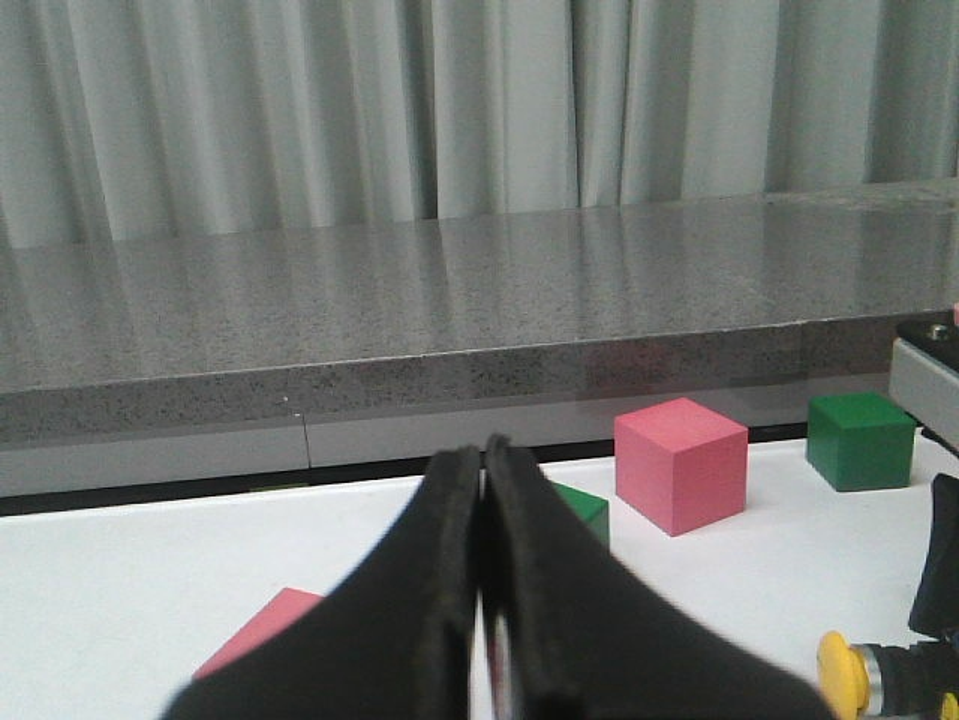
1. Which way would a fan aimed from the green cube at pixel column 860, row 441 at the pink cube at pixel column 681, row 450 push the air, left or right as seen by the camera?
Left
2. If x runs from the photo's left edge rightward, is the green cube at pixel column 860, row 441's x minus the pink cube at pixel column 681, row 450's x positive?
Yes
